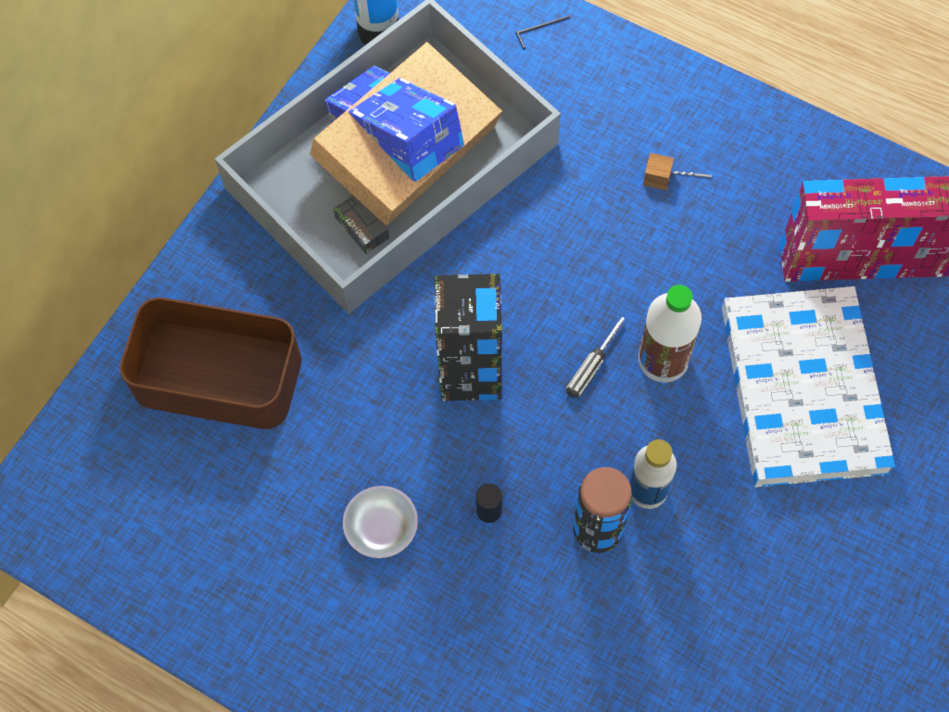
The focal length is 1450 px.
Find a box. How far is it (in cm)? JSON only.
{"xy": [401, 120], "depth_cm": 187.7}
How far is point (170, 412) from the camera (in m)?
1.844
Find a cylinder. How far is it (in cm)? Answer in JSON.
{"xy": [488, 502], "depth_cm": 172.9}
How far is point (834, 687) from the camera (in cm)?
169.3
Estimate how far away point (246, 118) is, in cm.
231.3
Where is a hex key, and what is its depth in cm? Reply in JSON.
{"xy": [537, 27], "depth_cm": 207.2}
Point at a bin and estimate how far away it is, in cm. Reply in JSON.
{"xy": [211, 362], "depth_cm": 186.9}
